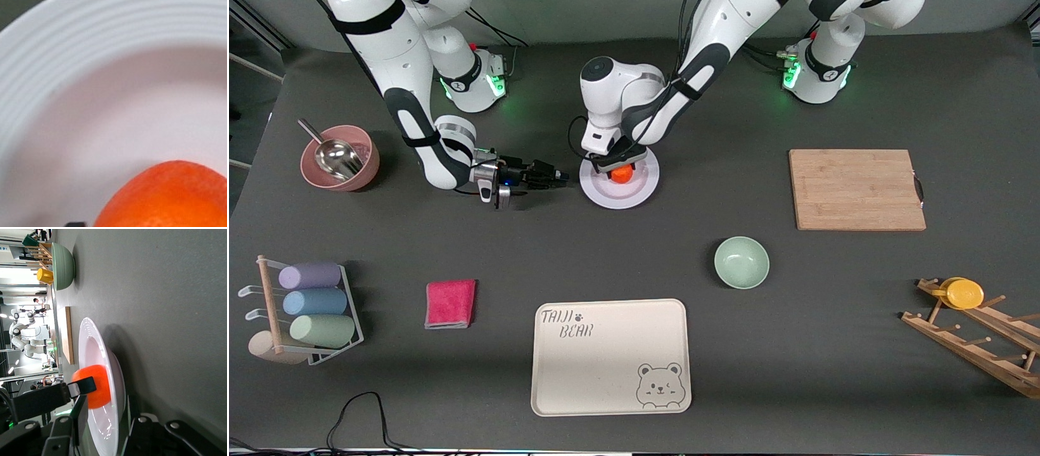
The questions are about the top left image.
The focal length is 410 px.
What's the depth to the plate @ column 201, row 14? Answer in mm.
152 millimeters
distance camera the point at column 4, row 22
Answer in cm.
20.6 centimeters
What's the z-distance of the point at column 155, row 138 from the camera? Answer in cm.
17.9 centimeters
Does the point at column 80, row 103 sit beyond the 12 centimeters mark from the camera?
yep
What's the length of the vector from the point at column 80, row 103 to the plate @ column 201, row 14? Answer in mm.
62 millimeters
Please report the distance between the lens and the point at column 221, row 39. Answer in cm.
15.3 centimeters
